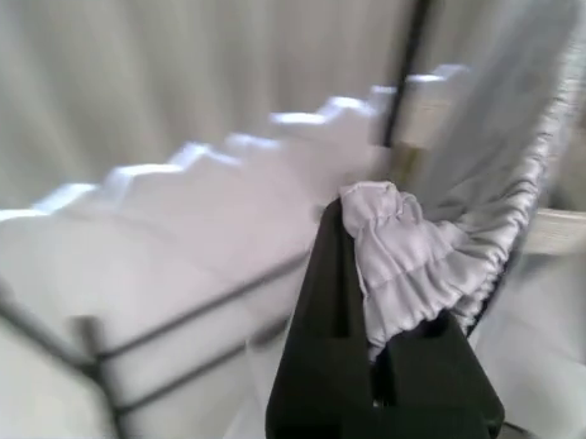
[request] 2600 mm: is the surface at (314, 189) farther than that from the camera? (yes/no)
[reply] No
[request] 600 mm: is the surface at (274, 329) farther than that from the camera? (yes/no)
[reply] Yes
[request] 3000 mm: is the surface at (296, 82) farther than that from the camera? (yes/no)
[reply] No
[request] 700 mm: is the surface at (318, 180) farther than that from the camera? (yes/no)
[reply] Yes
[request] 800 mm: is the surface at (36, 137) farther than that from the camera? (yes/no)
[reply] Yes
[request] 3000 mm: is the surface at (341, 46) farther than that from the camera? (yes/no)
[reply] No
